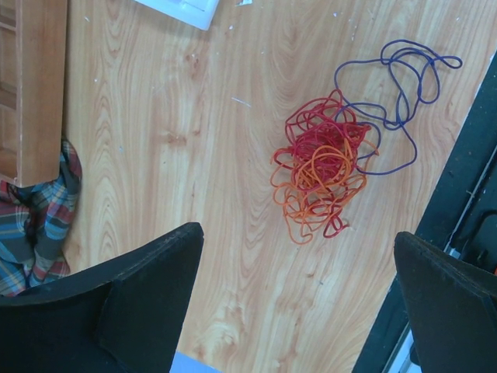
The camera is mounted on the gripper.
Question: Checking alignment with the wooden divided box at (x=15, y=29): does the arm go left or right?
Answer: left

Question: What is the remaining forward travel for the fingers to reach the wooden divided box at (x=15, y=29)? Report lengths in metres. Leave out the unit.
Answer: 0.246

